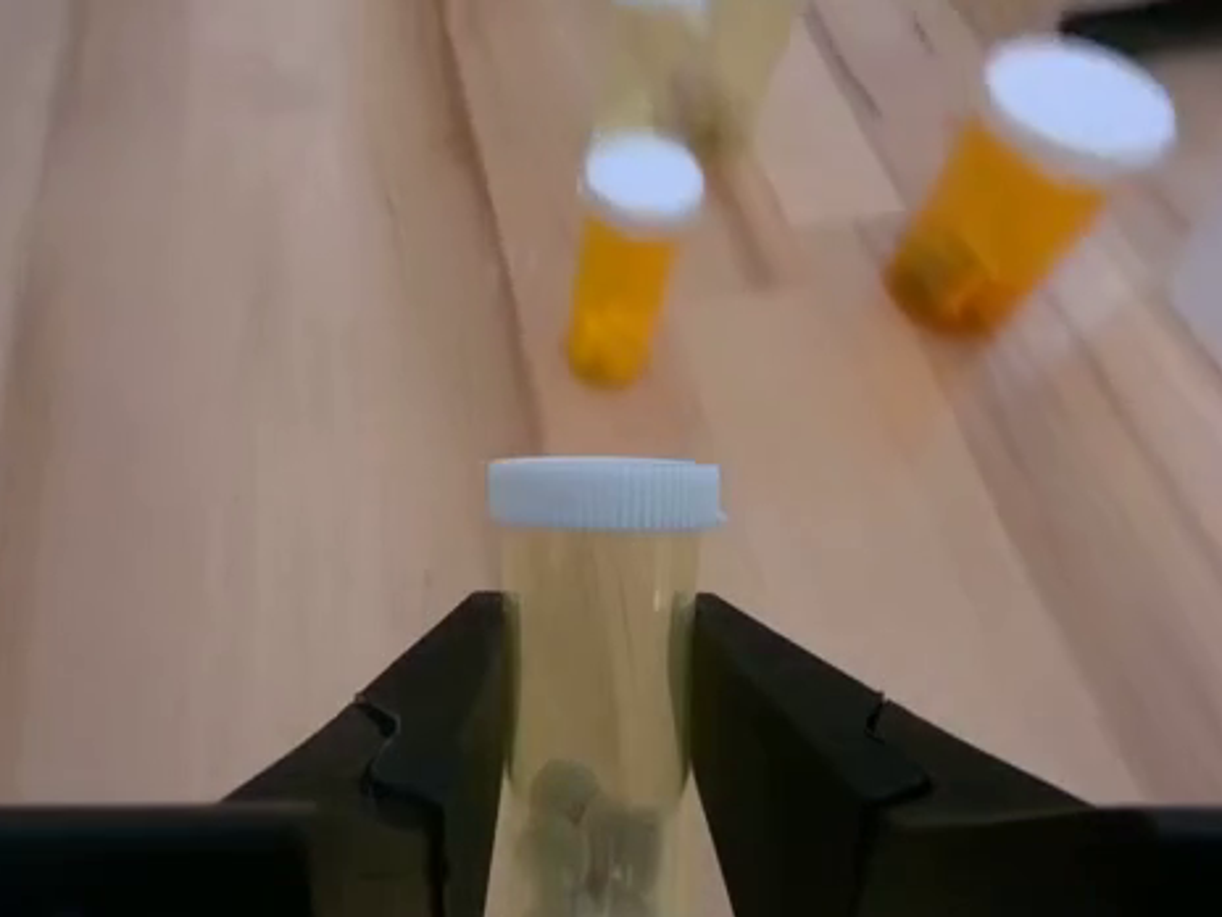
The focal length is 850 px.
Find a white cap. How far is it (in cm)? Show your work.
Pixel: (641, 496)
Edge pixels: (488, 494), (717, 494)
Apparent size = 717 - 488 = 229 px
Actual size ≈ 2.4 cm
Distance from the camera = focal length · actual size / apparent size = 850 · 2.4 / 229 = 8.9 cm
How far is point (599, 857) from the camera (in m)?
0.09
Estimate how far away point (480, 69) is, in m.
0.30
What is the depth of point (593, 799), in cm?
8.6
